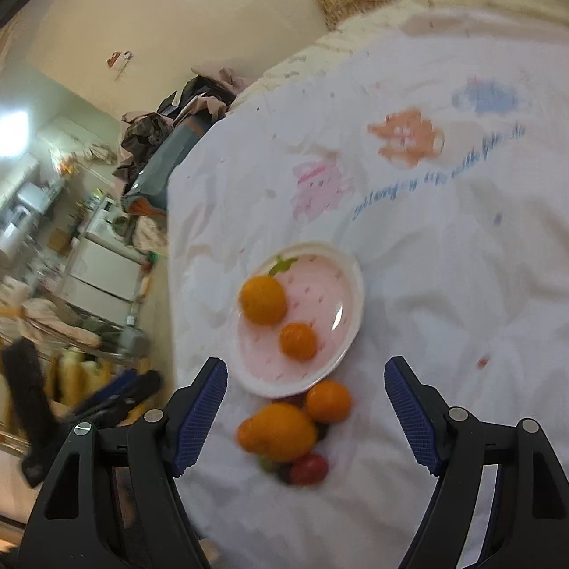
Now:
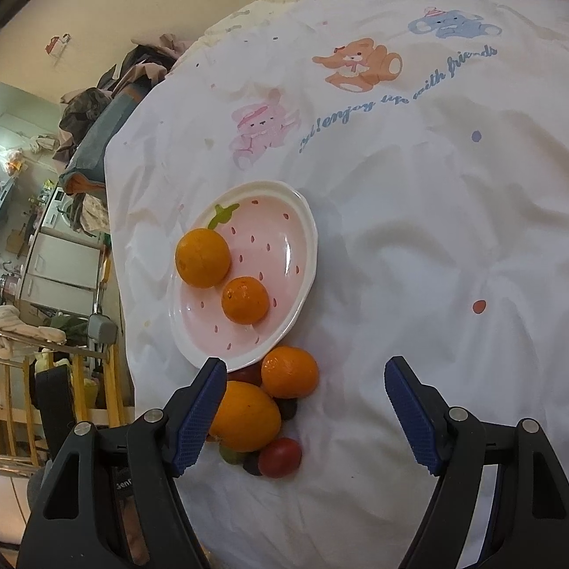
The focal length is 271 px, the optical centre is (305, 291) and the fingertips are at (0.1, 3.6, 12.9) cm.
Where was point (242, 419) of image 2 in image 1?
[282, 435]
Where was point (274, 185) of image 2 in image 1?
[330, 247]
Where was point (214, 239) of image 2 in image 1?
[274, 286]
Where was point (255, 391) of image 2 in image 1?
[295, 413]
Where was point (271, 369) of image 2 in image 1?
[315, 398]
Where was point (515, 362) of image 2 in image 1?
[505, 407]
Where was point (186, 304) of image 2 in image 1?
[244, 337]
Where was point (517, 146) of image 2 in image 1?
[530, 229]
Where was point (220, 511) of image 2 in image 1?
[244, 514]
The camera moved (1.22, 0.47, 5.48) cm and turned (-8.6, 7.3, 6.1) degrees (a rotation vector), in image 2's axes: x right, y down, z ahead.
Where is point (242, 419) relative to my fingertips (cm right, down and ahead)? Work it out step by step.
Match in image 1: (282, 435)
Lens distortion: too large to triangulate
Estimated depth ~ 17.4 cm
Right of the camera ~ -4.5 cm
Down from the camera ~ 9.1 cm
Offset = (right, down, depth) - fingertips = (-4.5, 9.1, 17.4) - (0.1, 3.6, 12.9) = (-4.6, 5.5, 4.5) cm
Would closing now pinch that exact spot? no
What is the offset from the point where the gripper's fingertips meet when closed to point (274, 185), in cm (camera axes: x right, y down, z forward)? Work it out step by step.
Match in image 1: (330, 247)
Lens distortion: too large to triangulate
Estimated depth ~ 25.3 cm
Right of the camera ~ -3.1 cm
Down from the camera ~ -10.6 cm
Offset = (right, down, depth) - fingertips = (-3.1, -10.6, 25.3) - (0.1, 3.6, 12.9) = (-3.2, -14.2, 12.4) cm
Would closing now pinch that exact spot? no
